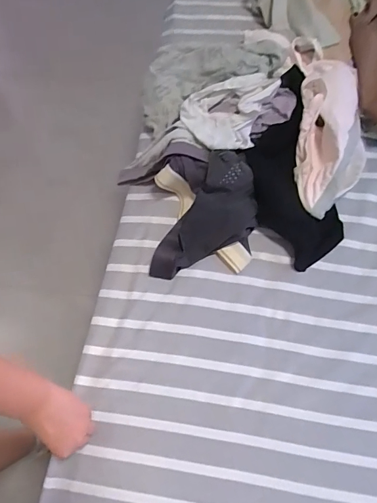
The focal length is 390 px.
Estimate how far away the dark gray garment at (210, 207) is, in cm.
60.3
